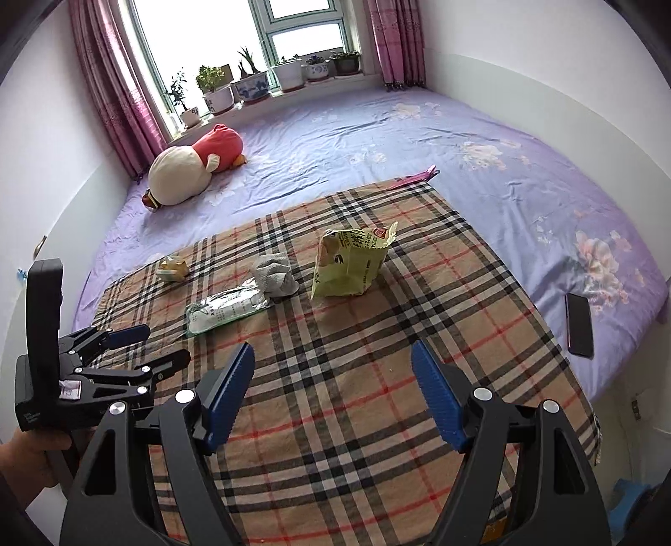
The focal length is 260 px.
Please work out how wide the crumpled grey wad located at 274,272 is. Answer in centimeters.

4 centimeters

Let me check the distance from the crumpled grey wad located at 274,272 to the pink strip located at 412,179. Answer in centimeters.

23 centimeters

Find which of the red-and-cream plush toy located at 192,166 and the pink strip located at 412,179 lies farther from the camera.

The red-and-cream plush toy

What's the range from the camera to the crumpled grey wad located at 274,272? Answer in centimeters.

23 centimeters

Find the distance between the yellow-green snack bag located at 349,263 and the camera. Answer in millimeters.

211 millimeters

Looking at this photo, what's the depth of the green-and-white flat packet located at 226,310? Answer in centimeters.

23 centimeters

